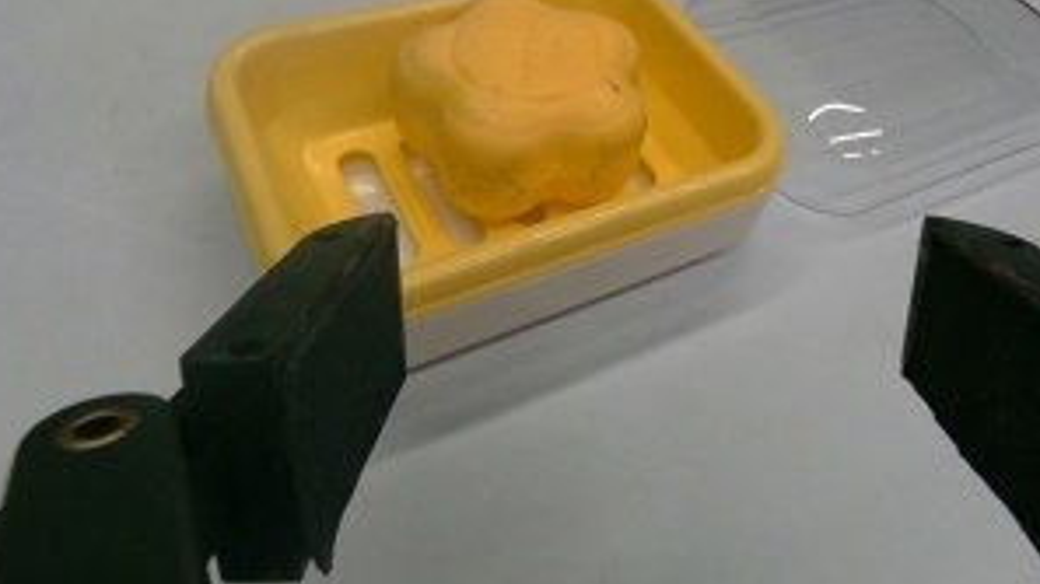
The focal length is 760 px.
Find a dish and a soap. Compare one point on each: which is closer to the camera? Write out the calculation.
Dish: at (355, 99), depth ≈ 20.9 cm
Soap: at (523, 103), depth ≈ 17.3 cm
Depths: 17.3 < 20.9
Answer: soap
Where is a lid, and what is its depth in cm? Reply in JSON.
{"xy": [891, 64], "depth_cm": 28.0}
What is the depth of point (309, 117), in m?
0.204
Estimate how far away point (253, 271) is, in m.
0.189
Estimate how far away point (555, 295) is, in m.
0.173
